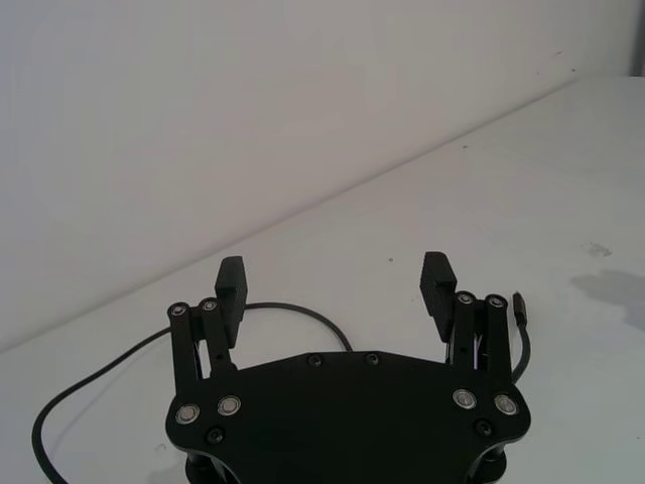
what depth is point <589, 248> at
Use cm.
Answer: 39.0
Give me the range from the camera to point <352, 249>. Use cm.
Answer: 46.6
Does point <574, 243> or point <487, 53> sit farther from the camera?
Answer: point <487, 53>
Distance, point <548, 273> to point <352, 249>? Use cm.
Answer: 20.3
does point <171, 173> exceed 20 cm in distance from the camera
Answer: yes
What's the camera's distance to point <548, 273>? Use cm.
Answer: 37.6
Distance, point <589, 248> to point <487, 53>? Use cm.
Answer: 34.1
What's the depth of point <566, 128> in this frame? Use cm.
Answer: 57.0
